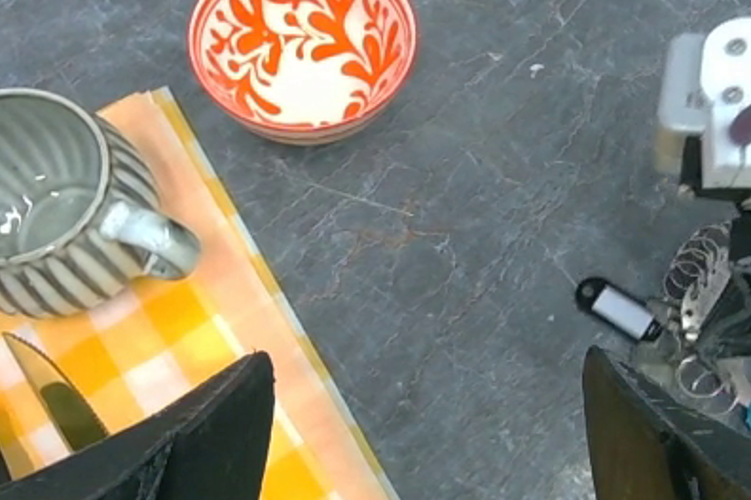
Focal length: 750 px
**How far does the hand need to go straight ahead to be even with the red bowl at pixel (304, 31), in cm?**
29 cm.

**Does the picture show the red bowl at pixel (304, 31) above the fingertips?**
Yes.

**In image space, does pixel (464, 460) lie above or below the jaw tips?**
Below.

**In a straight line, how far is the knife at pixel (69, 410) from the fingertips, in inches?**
11 in.

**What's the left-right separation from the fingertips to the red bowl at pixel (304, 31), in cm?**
Left 7 cm.

